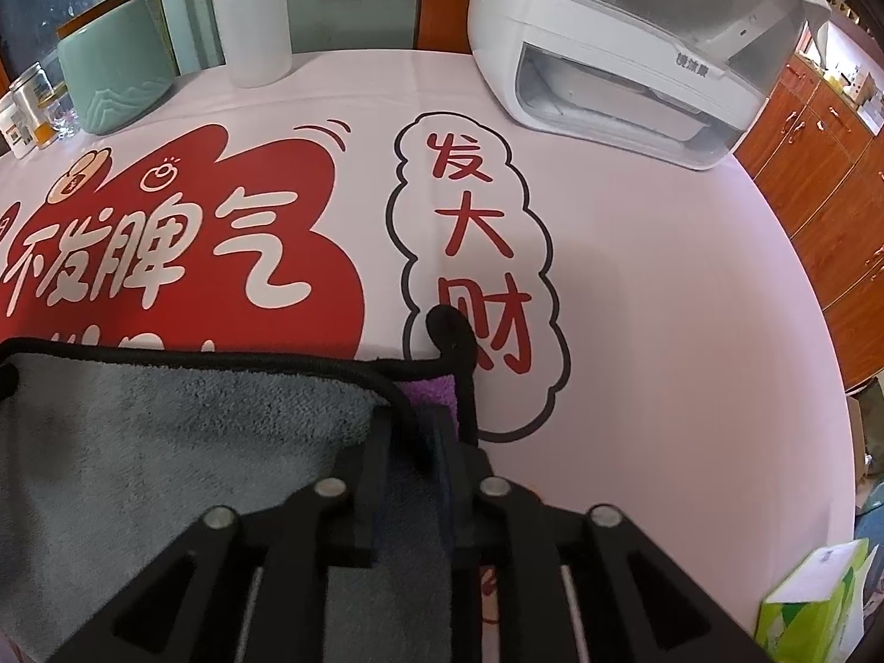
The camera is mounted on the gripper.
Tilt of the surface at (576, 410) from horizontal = 0 deg
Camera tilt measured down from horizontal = 64 deg
